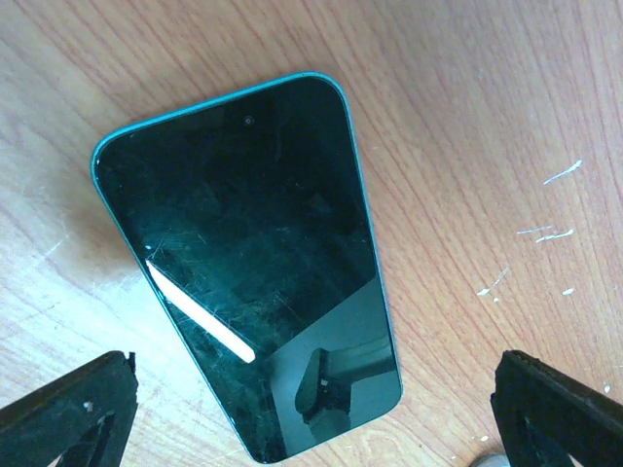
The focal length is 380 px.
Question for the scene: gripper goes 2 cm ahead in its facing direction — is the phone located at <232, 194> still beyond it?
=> yes
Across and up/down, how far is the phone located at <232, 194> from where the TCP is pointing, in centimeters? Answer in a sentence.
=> For the TCP to aim directly at the phone located at <232, 194>, the required in-plane correction is 2.3 cm left and 3.6 cm up.
